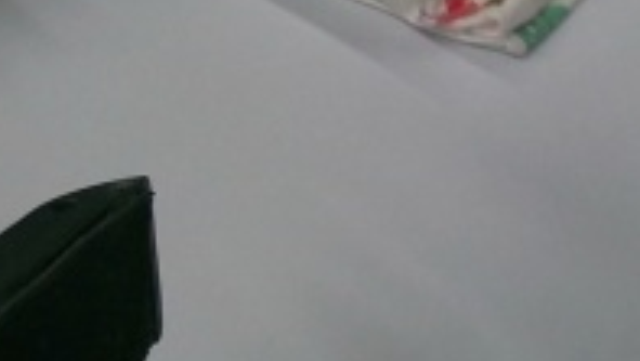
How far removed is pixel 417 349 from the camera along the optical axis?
0.527 ft

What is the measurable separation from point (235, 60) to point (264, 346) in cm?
10.9

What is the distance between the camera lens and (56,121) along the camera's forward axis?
0.838 ft

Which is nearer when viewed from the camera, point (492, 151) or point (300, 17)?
point (492, 151)

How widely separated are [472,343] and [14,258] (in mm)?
108

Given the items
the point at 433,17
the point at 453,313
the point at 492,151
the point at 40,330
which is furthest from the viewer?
the point at 433,17

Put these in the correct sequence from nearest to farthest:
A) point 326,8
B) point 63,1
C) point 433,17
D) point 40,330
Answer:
point 40,330, point 433,17, point 326,8, point 63,1

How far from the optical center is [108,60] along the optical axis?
0.883 feet

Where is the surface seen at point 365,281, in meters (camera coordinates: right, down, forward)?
(0.012, 0.025, 0.176)

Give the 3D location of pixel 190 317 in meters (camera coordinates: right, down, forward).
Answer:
(-0.032, 0.034, 0.187)

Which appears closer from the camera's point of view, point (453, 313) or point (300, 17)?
point (453, 313)

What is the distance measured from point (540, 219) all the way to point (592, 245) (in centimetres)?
1.4

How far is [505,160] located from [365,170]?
0.039 m

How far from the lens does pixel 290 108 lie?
0.222 m

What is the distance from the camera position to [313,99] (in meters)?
0.221

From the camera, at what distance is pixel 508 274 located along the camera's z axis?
163 mm

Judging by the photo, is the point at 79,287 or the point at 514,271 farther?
the point at 514,271

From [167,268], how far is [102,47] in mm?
114

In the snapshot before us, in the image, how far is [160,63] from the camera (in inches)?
10.17

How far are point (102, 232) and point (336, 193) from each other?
119 millimetres

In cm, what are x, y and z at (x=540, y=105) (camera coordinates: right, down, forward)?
(6.2, -2.1, 19.0)

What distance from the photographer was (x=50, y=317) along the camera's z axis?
0.071 meters

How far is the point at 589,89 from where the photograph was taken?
188 mm
